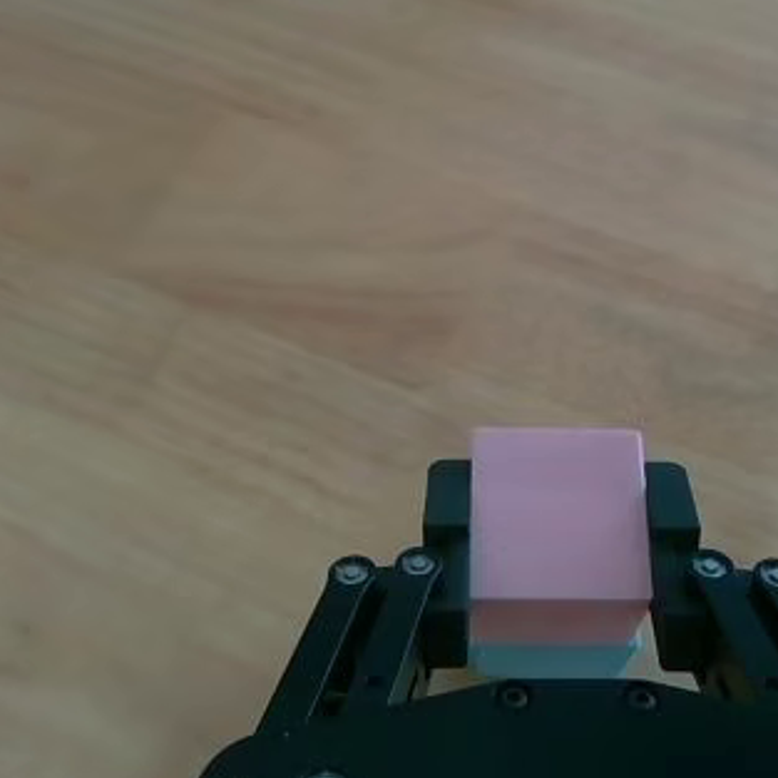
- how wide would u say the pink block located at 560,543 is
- 2.8 centimeters
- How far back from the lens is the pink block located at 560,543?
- 15.6 centimeters
